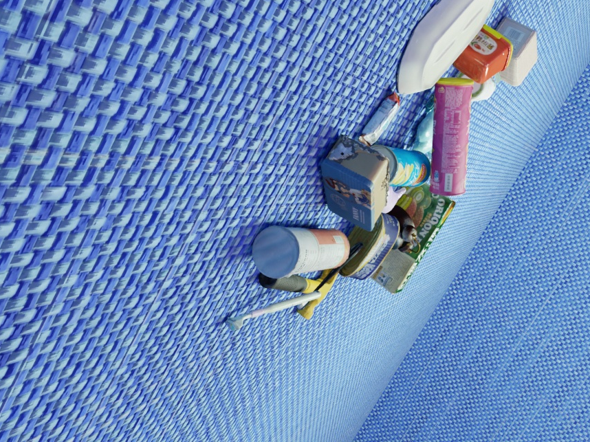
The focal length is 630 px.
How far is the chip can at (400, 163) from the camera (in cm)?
111.8
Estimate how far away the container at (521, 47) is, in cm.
132.3
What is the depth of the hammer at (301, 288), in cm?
108.2
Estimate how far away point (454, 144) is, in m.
1.122
